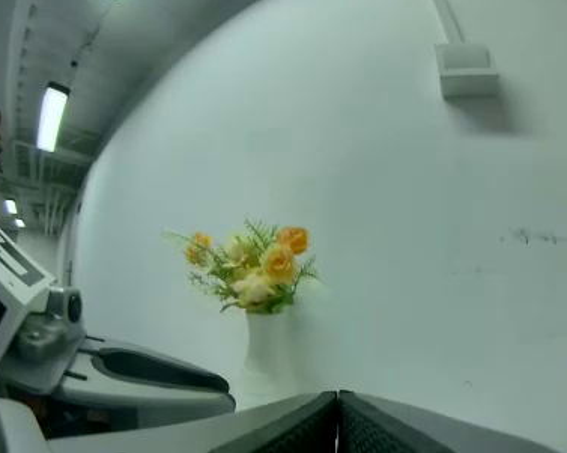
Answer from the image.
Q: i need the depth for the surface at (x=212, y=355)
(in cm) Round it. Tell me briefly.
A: The surface at (x=212, y=355) sits 44 centimetres from the camera.
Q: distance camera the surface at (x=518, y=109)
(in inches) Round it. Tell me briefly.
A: The surface at (x=518, y=109) sits 8 inches from the camera.
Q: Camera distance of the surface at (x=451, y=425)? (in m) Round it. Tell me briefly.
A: The camera sees the surface at (x=451, y=425) at a depth of 0.04 metres.
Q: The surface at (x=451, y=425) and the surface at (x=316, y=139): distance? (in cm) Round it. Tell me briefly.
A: The estimated distance from the surface at (x=316, y=139) to the surface at (x=451, y=425) is 42 centimetres.
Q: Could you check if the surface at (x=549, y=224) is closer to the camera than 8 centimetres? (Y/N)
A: N.
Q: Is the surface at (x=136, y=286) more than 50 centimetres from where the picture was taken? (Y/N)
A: Y.
